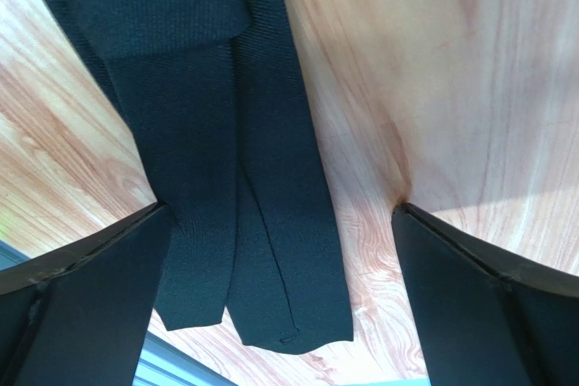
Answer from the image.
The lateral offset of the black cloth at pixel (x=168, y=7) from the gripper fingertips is 2.4 centimeters to the left.
